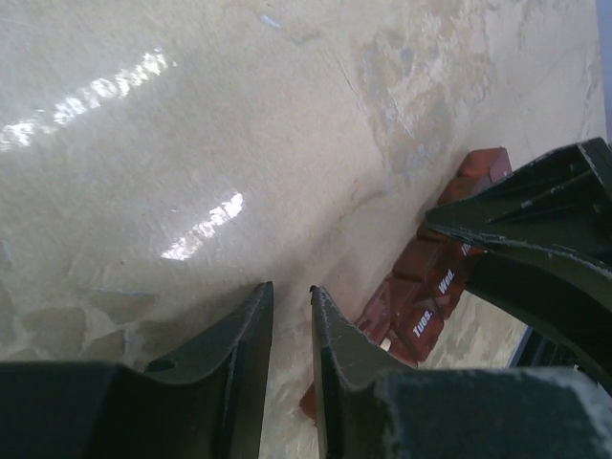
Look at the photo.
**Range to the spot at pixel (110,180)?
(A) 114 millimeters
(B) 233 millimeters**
(A)

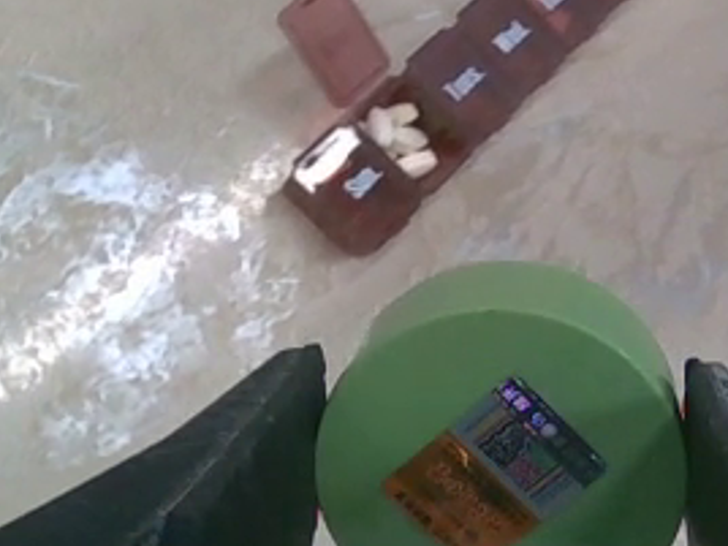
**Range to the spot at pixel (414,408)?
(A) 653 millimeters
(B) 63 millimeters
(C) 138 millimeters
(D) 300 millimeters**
(C)

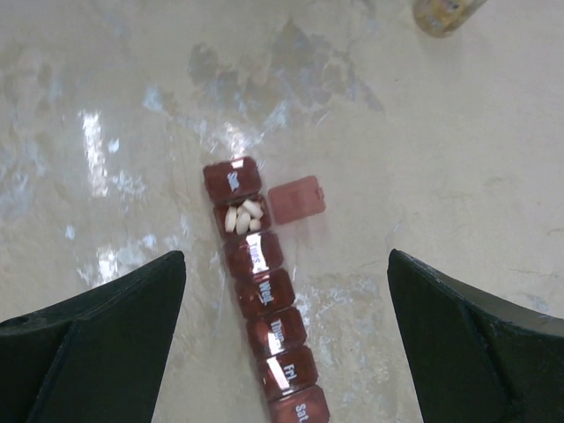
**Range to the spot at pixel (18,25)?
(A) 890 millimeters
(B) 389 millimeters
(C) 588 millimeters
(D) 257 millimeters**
(D)

